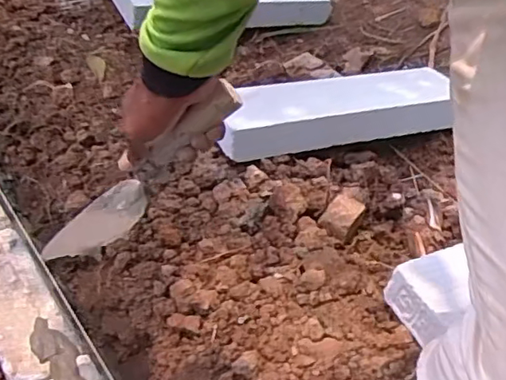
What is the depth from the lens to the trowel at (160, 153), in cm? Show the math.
Edge pixels: (47, 261), (230, 84)
Physical size across the line of sight ~ 27.4 cm
Size in pixels = sqrt((230 - 47)**2 + (261 - 84)**2) = 255 px
Focal length ~ 580 px
Distance from the camera = focal length * physical size / size in pixels = 580 * 27.4 / 255 = 62.3 cm
